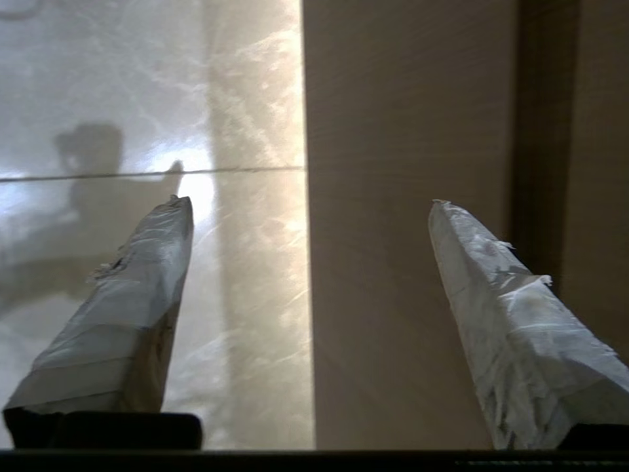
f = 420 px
Checking the drawer at (x=407, y=164) against pixel (x=213, y=251), the one with less depth is the drawer at (x=407, y=164).
A straight line from the drawer at (x=407, y=164) to pixel (x=233, y=164) would be 40.1 centimeters long.
Along the camera's viewing axis, pixel (x=603, y=205) is 17.4 centimeters out.
